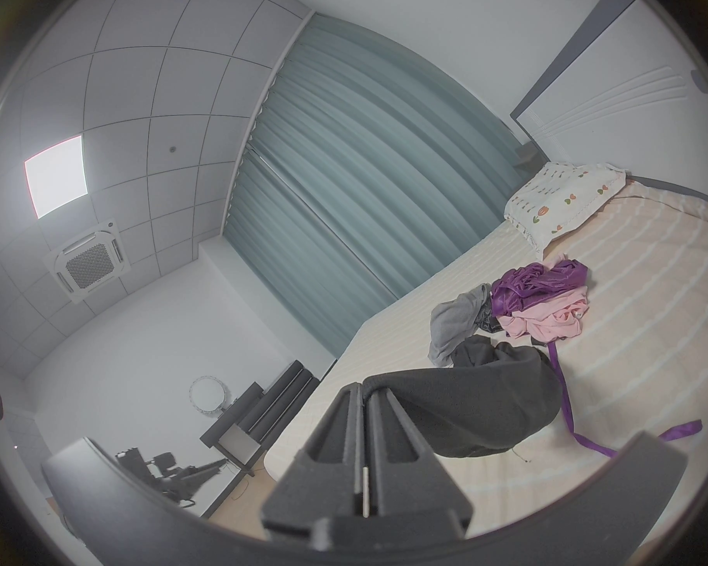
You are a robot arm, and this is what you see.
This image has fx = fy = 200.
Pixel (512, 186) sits 4 ft from the camera.
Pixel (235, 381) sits 8 ft from the camera.
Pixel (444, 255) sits 5 ft from the camera.
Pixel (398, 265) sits 6 ft from the camera.
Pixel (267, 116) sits 6 ft from the camera.
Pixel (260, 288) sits 10 ft from the camera.
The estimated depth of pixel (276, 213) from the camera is 7 ft.
